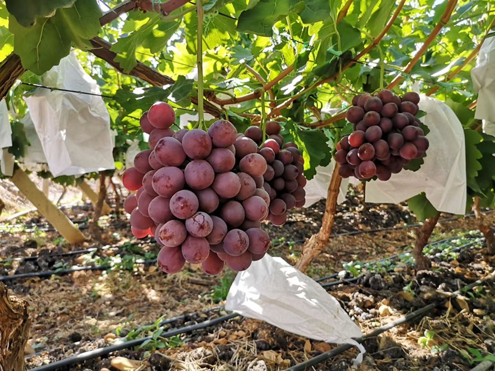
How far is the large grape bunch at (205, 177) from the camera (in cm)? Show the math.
Endpoints: (167, 103), (167, 273)
Actual size ~ 29.7 cm
Size in the image = 273 - 103 = 170 px
Focal length ~ 350 px
Depth = focal length * actual size / size in the image = 350 * 29.7 / 170 = 61.1 cm
